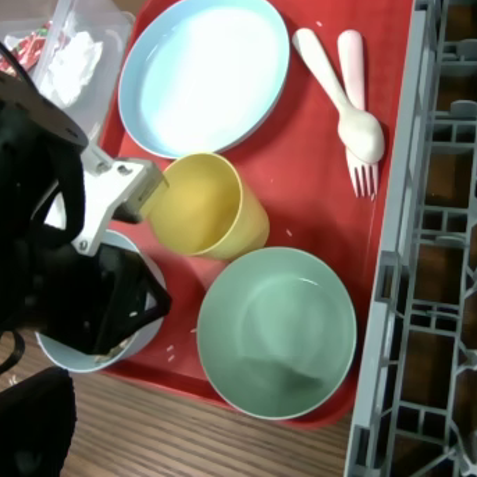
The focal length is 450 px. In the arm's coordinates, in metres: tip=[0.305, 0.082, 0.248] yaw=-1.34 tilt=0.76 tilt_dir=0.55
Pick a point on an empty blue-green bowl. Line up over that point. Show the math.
Empty blue-green bowl: pixel (274, 330)
Where the gripper would land: (372, 371)
Gap right in the picture: about -0.088 m
Gap up in the picture: about 0.029 m
Picture right, in the arm's axes = (cos(yaw), sin(yaw)) = (cos(-1.34), sin(-1.34)) = (0.229, -0.973)
Picture up, in the arm's axes = (-sin(yaw), cos(yaw)) = (0.973, 0.229)
Move = gap right * picture right + gap up * picture up = -0.088 * (0.229, -0.973) + 0.029 * (0.973, 0.229) = (0.008, 0.092) m
New position = tip + move = (0.305, 0.082) + (0.008, 0.092) = (0.313, 0.174) m
Length of the move = sqrt(0.008^2 + 0.092^2) = 0.092 m
Already lined up (within 0.02 m)? 0.092 >= 0.02, so no
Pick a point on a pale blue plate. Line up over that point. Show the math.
Pale blue plate: pixel (205, 71)
Where the gripper would land: (372, 371)
Gap right in the picture: about -0.165 m
Gap up in the picture: about 0.284 m
Picture right, in the arm's axes = (cos(yaw), sin(yaw)) = (cos(-1.34), sin(-1.34)) = (0.229, -0.973)
Picture up, in the arm's axes = (-sin(yaw), cos(yaw)) = (0.973, 0.229)
Move = gap right * picture right + gap up * picture up = -0.165 * (0.229, -0.973) + 0.284 * (0.973, 0.229) = (0.239, 0.226) m
New position = tip + move = (0.305, 0.082) + (0.239, 0.226) = (0.544, 0.308) m
Length of the move = sqrt(0.239^2 + 0.226^2) = 0.329 m
Already lined up (within 0.02 m)? 0.329 >= 0.02, so no
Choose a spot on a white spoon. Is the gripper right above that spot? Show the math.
White spoon: pixel (337, 91)
Where the gripper would land: (372, 371)
Gap right in the picture: about -0.030 m
Gap up in the picture: about 0.233 m
Picture right, in the arm's axes = (cos(yaw), sin(yaw)) = (cos(-1.34), sin(-1.34)) = (0.229, -0.973)
Picture up, in the arm's axes = (-sin(yaw), cos(yaw)) = (0.973, 0.229)
Move = gap right * picture right + gap up * picture up = -0.030 * (0.229, -0.973) + 0.233 * (0.973, 0.229) = (0.220, 0.083) m
New position = tip + move = (0.305, 0.082) + (0.220, 0.083) = (0.525, 0.165) m
Length of the move = sqrt(0.220^2 + 0.083^2) = 0.235 m
Lined up (within 0.02 m)? 0.235 >= 0.02, so no
